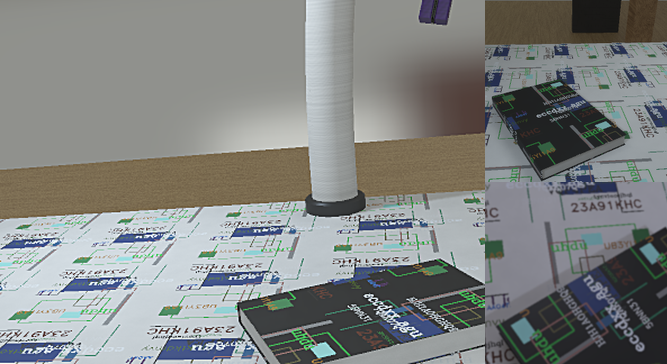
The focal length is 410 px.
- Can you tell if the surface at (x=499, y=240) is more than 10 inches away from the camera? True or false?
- True
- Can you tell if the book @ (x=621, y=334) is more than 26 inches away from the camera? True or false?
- False
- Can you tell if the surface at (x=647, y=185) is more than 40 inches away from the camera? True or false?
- False
